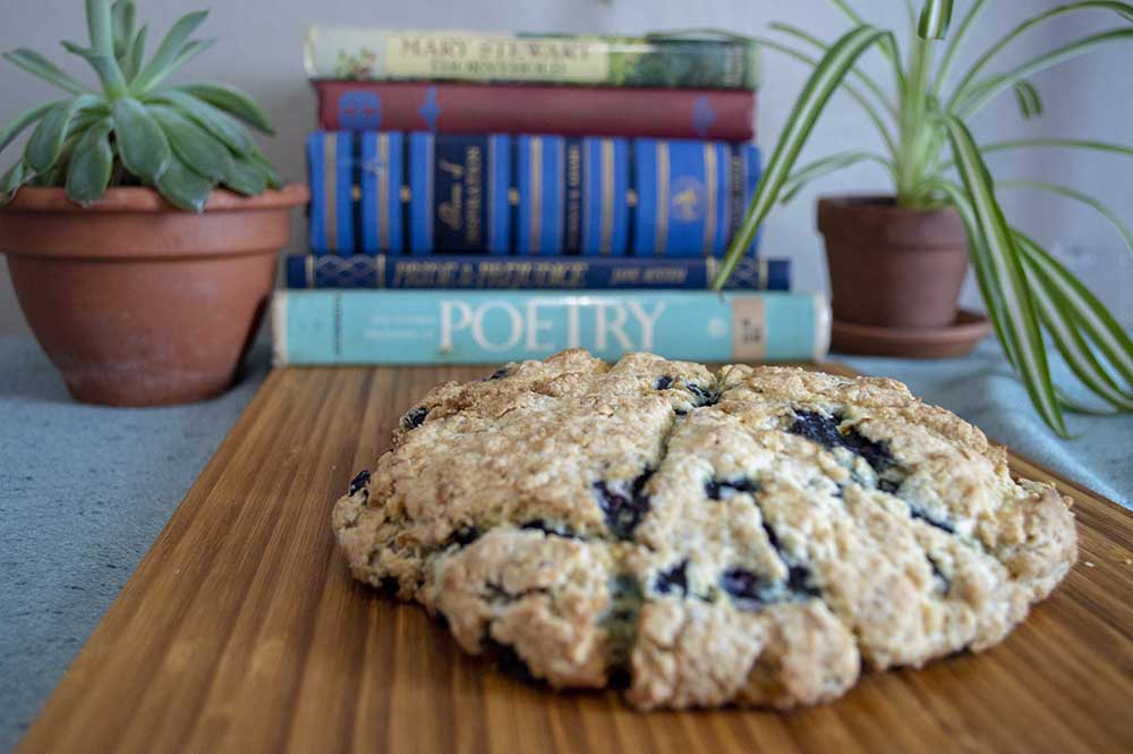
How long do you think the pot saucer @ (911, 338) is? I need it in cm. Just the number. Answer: 7.1
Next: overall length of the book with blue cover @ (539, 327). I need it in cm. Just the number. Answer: 23.4
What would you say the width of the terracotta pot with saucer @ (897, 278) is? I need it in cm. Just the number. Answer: 8.5
